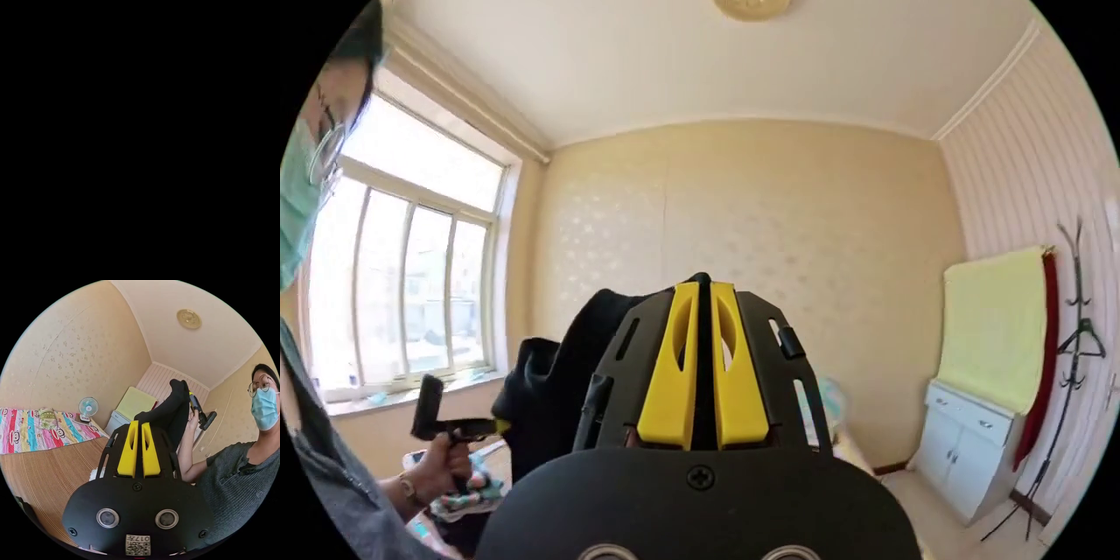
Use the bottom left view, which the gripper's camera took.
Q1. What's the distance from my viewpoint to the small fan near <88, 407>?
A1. 1.19 metres

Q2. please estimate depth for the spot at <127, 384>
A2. 2.21 metres

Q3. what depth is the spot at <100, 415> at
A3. 1.93 metres

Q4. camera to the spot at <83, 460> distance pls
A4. 0.64 metres

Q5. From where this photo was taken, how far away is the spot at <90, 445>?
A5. 0.89 metres

